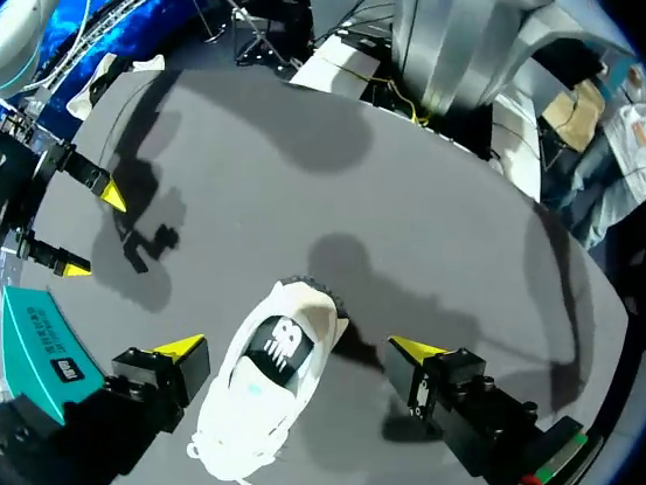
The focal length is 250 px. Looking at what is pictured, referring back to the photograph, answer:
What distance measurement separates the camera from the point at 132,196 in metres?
0.323

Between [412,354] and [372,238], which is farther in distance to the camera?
[372,238]

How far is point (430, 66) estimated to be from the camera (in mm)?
448

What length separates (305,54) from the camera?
1204 mm

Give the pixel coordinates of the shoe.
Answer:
[270,375]

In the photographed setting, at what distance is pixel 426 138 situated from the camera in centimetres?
32.0

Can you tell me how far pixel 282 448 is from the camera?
9.41 inches

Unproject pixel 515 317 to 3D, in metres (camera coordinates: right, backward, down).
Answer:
(0.278, -0.262, 0.102)

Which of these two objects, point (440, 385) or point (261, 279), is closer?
point (440, 385)

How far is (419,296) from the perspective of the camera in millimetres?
277

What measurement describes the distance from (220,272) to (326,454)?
11.06 inches

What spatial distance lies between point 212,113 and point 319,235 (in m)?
0.281

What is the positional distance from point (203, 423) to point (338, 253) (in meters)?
0.262

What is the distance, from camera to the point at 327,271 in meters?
0.288

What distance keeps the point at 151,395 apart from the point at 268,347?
193 millimetres

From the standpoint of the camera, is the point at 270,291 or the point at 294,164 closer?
the point at 270,291

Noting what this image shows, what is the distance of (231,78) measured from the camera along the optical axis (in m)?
0.364

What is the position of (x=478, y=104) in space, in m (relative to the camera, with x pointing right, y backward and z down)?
(0.437, -0.509, -0.385)
